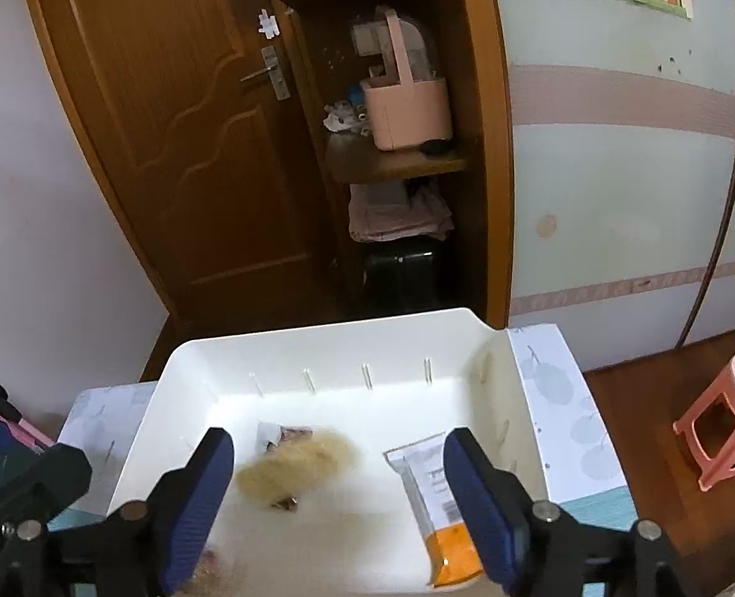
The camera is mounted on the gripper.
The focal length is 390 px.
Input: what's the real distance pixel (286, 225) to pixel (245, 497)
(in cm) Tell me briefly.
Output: The real-world distance between pixel (286, 225) and pixel (245, 497) is approximately 122.9 cm.
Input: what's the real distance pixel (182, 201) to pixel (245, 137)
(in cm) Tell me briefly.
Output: The real-world distance between pixel (182, 201) and pixel (245, 137) is approximately 36.0 cm.
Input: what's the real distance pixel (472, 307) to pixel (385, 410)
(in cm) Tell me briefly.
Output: The real-world distance between pixel (472, 307) and pixel (385, 410) is approximately 67.8 cm.
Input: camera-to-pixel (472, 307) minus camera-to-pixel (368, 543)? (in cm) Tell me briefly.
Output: The depth gap between pixel (368, 543) and the farther pixel (472, 307) is 72.1 cm.
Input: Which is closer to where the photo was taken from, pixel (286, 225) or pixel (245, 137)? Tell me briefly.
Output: Between pixel (286, 225) and pixel (245, 137), the lens is nearest to pixel (245, 137).
